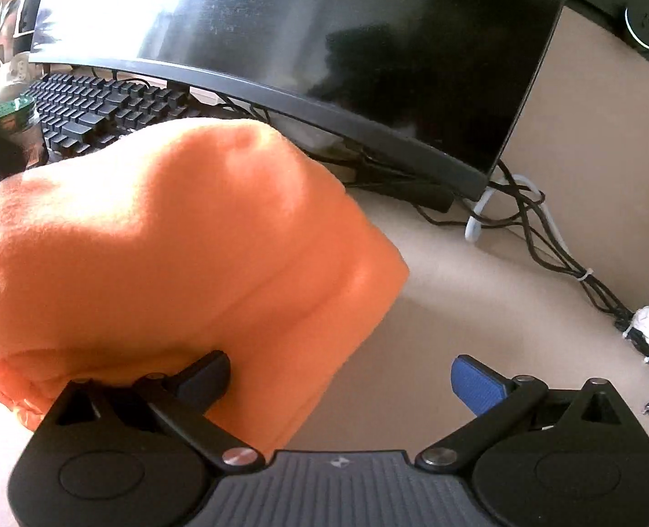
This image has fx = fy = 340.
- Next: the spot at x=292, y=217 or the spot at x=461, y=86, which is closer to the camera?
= spot at x=292, y=217
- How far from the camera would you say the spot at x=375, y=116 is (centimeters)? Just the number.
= 19.1
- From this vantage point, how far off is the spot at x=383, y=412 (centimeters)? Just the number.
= 16.7
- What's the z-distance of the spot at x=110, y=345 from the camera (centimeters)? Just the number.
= 8.5
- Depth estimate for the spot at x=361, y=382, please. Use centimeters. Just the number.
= 17.9
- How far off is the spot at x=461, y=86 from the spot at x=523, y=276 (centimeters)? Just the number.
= 21.8
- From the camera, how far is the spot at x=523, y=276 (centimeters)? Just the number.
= 30.0
